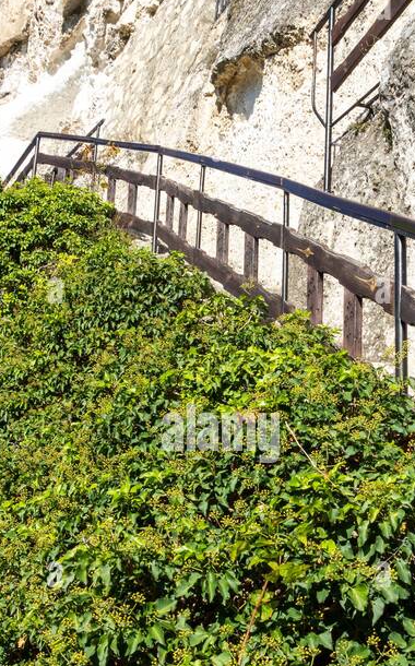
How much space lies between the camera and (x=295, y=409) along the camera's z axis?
399 cm

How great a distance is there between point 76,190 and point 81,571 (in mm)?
9091

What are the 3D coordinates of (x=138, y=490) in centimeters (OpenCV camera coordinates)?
(-33, 74, 395)

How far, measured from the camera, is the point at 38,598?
3.81 m

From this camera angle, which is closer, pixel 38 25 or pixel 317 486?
pixel 317 486

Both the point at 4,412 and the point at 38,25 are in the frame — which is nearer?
the point at 4,412

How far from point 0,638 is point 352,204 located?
9.61ft

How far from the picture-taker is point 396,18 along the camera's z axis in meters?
8.26

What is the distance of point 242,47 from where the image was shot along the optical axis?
1151cm

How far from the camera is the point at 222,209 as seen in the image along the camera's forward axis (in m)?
8.07

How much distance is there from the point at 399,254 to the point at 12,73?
24.1 m

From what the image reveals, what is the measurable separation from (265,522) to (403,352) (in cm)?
133

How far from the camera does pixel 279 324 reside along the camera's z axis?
550 cm

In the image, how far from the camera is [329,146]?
27.5ft

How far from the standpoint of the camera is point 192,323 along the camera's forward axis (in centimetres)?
634

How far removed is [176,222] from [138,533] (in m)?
8.24

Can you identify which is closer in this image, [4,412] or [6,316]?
[4,412]

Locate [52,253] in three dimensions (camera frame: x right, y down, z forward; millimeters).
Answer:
(-1874, -918, 10716)

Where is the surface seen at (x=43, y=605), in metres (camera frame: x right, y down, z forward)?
(-0.76, 1.26, 3.81)

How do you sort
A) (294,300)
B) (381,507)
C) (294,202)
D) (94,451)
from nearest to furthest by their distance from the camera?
(381,507)
(94,451)
(294,300)
(294,202)

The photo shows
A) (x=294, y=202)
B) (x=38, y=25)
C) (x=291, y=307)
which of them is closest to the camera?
(x=291, y=307)

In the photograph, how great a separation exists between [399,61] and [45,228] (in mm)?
6281

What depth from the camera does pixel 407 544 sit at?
9.87 ft
